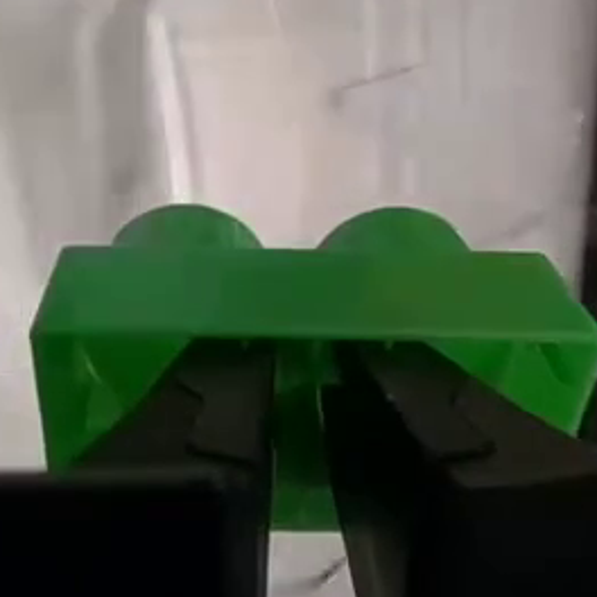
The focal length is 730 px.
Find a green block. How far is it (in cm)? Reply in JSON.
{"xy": [392, 283], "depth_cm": 9.6}
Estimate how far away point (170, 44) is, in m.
0.251
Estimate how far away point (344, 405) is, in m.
0.087
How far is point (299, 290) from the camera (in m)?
0.094
